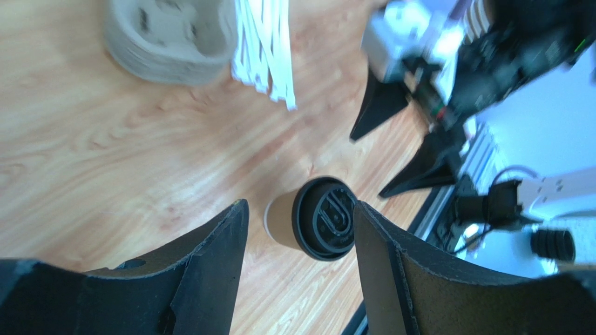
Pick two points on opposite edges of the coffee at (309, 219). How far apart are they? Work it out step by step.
Physical size ≈ 7.6 cm
Endpoints: (307, 253), (312, 180)
Size in pixels = sqrt((312 - 307)^2 + (253 - 180)^2) = 73 px
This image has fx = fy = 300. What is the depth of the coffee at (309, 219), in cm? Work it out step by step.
Depth = focal length * physical size / size in pixels = 300 * 7.6 / 73 = 31.2 cm
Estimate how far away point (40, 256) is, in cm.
25.0
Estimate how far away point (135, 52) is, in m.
0.248
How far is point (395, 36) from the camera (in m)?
0.196
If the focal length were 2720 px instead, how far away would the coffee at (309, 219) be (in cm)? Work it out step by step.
Depth = focal length * physical size / size in pixels = 2720 * 7.6 / 73 = 283.2 cm
